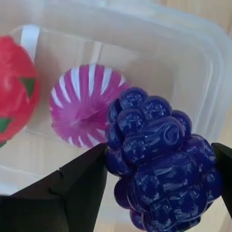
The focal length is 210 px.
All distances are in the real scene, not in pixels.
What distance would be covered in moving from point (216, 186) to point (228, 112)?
0.298 ft

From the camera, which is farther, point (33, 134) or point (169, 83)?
point (33, 134)

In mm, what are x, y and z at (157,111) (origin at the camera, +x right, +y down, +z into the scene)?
(19, -2, 93)

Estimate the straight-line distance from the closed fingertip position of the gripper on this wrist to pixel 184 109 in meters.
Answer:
0.064

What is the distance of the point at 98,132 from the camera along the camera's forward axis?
132 mm

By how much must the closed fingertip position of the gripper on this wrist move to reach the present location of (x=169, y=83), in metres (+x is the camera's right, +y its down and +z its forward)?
(0.017, -0.045, 0.049)

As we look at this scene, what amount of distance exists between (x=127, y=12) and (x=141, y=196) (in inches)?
5.01

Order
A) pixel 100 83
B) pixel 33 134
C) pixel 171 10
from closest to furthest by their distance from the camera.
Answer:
pixel 100 83 < pixel 171 10 < pixel 33 134

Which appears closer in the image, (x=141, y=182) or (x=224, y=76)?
(x=141, y=182)

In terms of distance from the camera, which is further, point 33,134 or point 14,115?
point 33,134

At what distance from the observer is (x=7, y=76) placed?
131 millimetres

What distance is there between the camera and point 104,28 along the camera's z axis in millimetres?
155

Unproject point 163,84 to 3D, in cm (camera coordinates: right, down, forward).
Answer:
(3.7, -2.4, 15.7)

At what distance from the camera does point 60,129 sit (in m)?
0.137

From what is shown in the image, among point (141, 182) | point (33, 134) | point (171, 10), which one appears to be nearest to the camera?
point (141, 182)

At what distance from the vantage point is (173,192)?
0.079m

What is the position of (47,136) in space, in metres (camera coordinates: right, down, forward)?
(-0.056, 0.017, 0.181)

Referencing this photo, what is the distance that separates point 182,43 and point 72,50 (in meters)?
0.082

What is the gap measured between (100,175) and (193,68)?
0.351 feet

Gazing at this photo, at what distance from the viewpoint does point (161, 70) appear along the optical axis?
0.155m

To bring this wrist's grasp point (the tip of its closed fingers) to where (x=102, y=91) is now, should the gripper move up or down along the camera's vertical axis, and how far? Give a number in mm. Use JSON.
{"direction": "up", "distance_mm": 35}

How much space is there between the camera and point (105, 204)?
18.7 centimetres

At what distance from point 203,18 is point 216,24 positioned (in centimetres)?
1.1

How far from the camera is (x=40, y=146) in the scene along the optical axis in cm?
18.4

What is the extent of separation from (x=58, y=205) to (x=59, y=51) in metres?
0.132

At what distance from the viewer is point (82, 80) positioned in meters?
0.123

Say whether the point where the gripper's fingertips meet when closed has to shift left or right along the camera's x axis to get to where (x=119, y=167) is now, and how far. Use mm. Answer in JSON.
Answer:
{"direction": "left", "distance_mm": 23}
